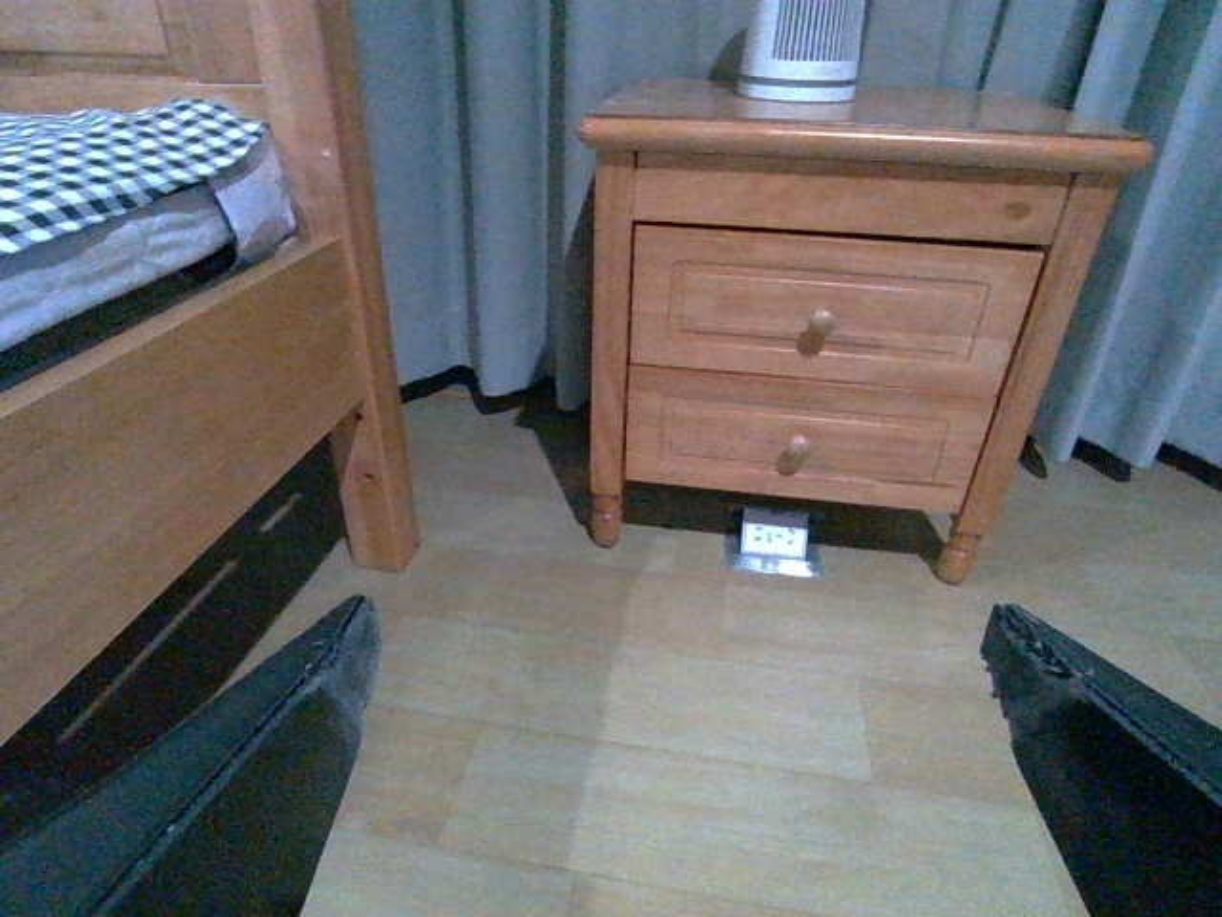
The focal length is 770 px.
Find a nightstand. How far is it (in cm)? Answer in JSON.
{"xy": [837, 287], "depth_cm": 72.0}
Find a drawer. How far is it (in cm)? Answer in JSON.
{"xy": [923, 316], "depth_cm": 72.1}
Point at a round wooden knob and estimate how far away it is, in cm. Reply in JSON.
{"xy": [821, 325], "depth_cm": 73.9}
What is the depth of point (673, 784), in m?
0.663
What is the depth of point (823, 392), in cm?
77.7
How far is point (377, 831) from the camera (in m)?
0.622
